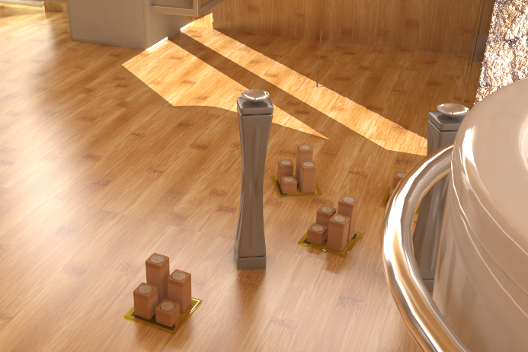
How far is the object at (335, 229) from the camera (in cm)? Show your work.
Edge pixels: (355, 199), (322, 250)
Actual size ≈ 16.9 cm
Size in pixels = √((355 - 322)² + (250 - 199)²) = 61 px
Focal length ≈ 680 px
Distance from the camera = focal length × actual size / size in pixels = 680 × 16.9 / 61 = 188.4 cm
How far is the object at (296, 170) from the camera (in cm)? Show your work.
Edge pixels: (303, 144), (303, 194)
Actual size ≈ 16.0 cm
Size in pixels = 194 - 144 = 50 px
Distance from the camera = focal length × actual size / size in pixels = 680 × 16.0 / 50 = 217.6 cm
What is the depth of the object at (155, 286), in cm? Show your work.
Edge pixels: (168, 256), (143, 323)
Actual size ≈ 17.2 cm
Size in pixels = √((168 - 143)² + (323 - 256)²) = 72 px
Distance from the camera = focal length × actual size / size in pixels = 680 × 17.2 / 72 = 162.4 cm
